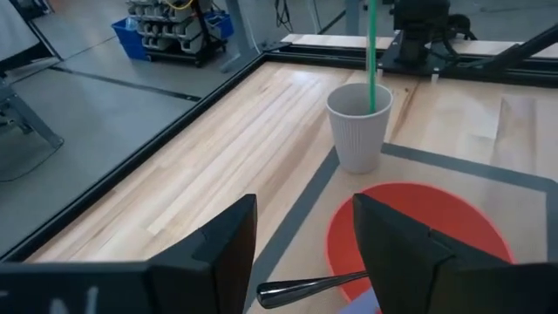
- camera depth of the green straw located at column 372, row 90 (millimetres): 352
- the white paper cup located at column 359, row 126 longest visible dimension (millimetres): 124
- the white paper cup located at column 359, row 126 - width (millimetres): 67
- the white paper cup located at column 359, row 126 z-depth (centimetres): 34
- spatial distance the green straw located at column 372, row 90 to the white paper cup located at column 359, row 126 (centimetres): 5
